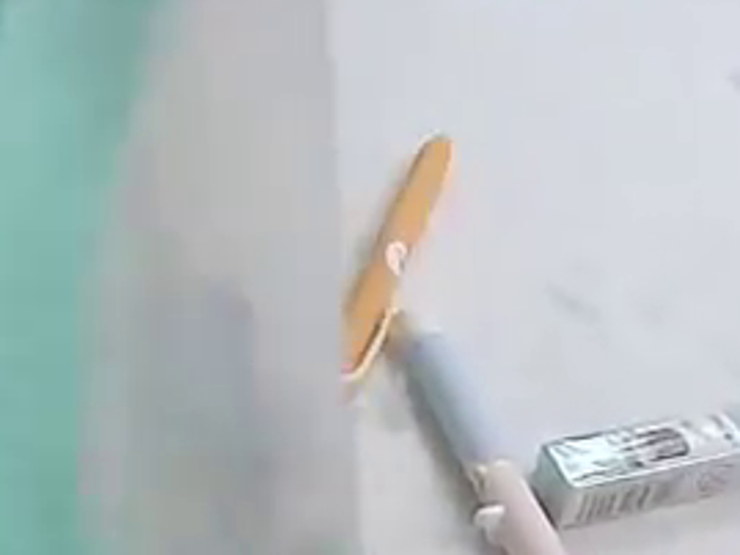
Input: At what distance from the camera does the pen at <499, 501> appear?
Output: 30.8 centimetres
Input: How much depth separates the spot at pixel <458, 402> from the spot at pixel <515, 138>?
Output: 11.1 centimetres
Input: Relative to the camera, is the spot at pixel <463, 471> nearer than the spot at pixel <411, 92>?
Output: yes
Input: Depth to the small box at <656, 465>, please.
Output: 31.4 centimetres
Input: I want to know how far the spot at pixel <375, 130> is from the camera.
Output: 43.7 centimetres
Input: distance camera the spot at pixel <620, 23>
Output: 51.4 centimetres
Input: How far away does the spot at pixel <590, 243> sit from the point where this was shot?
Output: 40.3 centimetres
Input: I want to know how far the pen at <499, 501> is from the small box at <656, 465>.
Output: 4.0 centimetres
